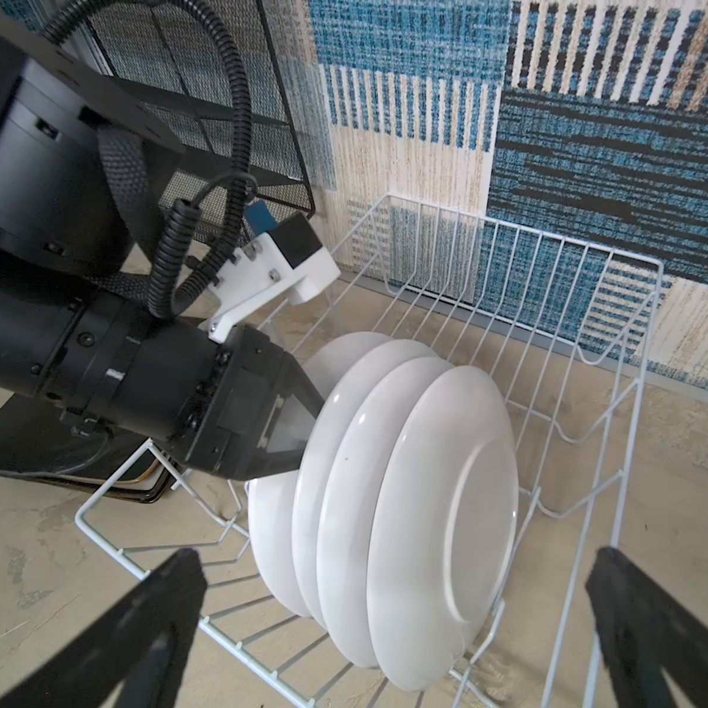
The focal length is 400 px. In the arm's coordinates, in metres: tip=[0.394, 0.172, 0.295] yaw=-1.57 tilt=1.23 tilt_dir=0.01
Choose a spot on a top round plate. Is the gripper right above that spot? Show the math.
Top round plate: at (271, 490)
Where the gripper would land: (408, 682)
Gap right in the image ≈ -0.075 m
Gap up in the image ≈ 0.075 m
Image right, in the arm's axes = (cos(yaw), sin(yaw)) = (cos(-1.57), sin(-1.57)) = (0.001, -1.000)
Image up, in the arm's axes = (-sin(yaw), cos(yaw)) = (1.000, 0.001)
Move = gap right × image right + gap up × image up = -0.075 × (0.001, -1.000) + 0.075 × (1.000, 0.001) = (0.075, 0.075) m
Target = tip + move = (0.394, 0.172) + (0.075, 0.075) = (0.469, 0.247) m
Distance to move = √(0.075² + 0.075²) = 0.106 m
Lined up (within 0.02 m)? 0.106 ≥ 0.02, so no
